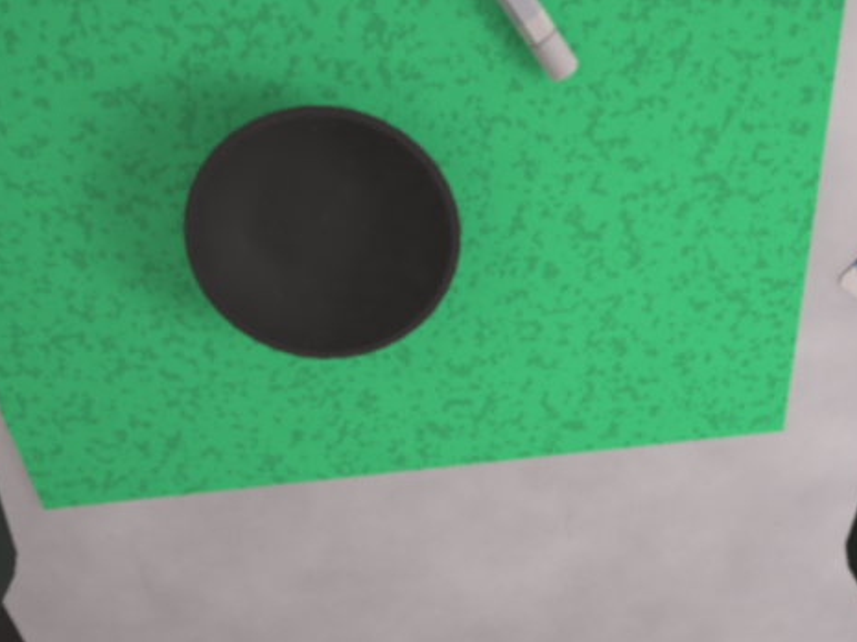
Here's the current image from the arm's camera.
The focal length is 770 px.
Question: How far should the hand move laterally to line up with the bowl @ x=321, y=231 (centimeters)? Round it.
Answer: For the bowl @ x=321, y=231: 3 cm to the left.

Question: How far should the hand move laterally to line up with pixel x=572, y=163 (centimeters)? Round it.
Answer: For pixel x=572, y=163: 6 cm to the right.

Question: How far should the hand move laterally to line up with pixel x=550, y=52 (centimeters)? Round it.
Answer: For pixel x=550, y=52: 4 cm to the right.

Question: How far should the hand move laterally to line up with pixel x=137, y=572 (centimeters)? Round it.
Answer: For pixel x=137, y=572: 12 cm to the left.

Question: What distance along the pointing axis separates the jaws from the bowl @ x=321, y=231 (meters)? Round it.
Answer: Approximately 0.18 m.

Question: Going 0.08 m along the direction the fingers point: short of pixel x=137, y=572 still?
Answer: yes

